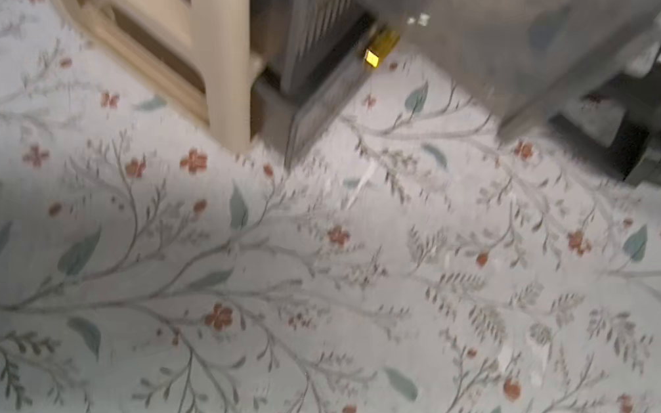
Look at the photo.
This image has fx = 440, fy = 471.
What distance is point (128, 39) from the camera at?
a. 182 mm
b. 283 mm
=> b
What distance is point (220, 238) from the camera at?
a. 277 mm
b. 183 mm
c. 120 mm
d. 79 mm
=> a
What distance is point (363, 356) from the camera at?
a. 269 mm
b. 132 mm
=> a
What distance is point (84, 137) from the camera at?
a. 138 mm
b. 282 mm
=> b
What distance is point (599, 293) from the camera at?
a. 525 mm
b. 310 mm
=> b
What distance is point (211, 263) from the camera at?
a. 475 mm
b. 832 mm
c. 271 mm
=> c
